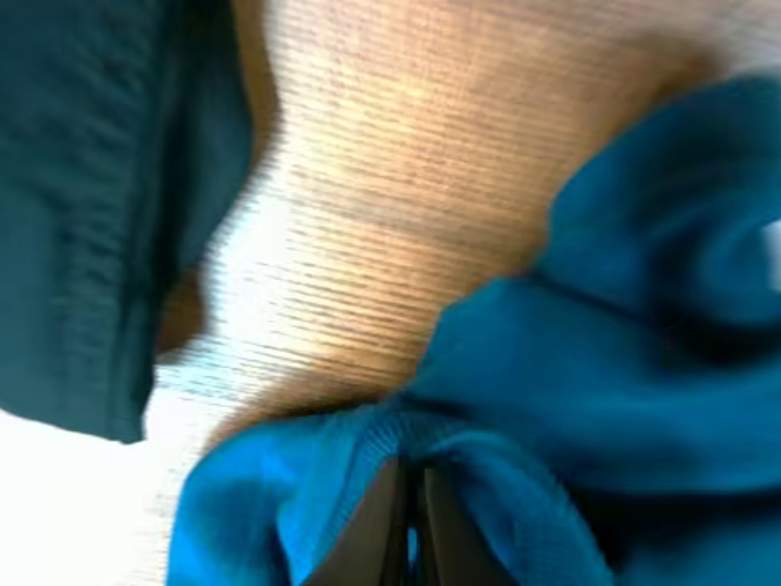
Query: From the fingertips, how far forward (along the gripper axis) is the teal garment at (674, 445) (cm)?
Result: Estimated 1.3cm.
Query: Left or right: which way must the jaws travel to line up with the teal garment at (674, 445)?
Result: Right, as far as I can tell.
